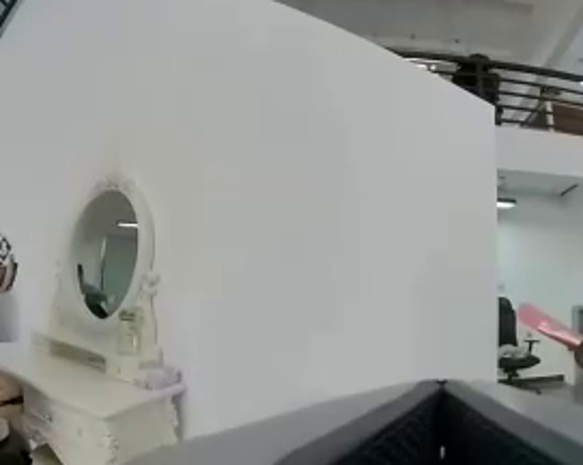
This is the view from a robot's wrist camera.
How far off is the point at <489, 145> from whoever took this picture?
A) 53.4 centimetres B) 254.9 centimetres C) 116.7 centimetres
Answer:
C
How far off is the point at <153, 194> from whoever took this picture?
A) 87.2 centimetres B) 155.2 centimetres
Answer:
B
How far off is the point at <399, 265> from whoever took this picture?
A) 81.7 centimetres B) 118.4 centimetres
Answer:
B
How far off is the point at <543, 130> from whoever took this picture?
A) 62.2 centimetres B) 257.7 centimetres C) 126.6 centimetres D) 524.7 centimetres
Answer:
B
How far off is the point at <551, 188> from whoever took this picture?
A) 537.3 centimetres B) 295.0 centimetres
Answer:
B
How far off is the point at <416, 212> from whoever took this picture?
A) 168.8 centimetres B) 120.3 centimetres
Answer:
B
